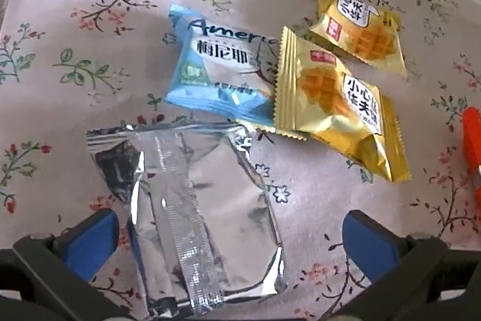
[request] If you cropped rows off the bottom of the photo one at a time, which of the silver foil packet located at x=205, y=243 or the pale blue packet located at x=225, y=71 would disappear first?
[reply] the silver foil packet
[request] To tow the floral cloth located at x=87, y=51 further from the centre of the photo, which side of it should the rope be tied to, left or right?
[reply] left
